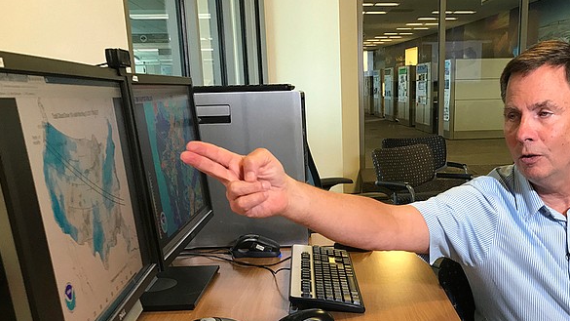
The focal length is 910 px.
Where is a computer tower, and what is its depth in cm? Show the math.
Pixel: (247, 135)
Edge pixels: (247, 232), (253, 88)
Span in the image = sqrt((253 - 247)**2 + (232 - 88)**2) = 144 px
Physical span ~ 37.2 cm
Depth = focal length * physical span / span in the image = 910 * 37.2 / 144 = 235.1 cm
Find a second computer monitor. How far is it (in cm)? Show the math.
Pixel: (171, 186)
Edge pixels: (161, 77), (182, 307)
Span in the image = sqrt((182 - 161)**2 + (307 - 77)**2) = 231 px
Physical span ~ 48.3 cm
Depth = focal length * physical span / span in the image = 910 * 48.3 / 231 = 190.3 cm
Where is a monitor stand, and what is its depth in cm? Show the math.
Pixel: (178, 288)
Edge pixels: (141, 304), (218, 268)
Span in the image = sqrt((218 - 141)**2 + (304 - 268)**2) = 85 px
Physical span ~ 18.2 cm
Depth = focal length * physical span / span in the image = 910 * 18.2 / 85 = 194.8 cm
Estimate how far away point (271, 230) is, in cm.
236.8
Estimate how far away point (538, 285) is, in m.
1.863
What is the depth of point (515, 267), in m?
1.865
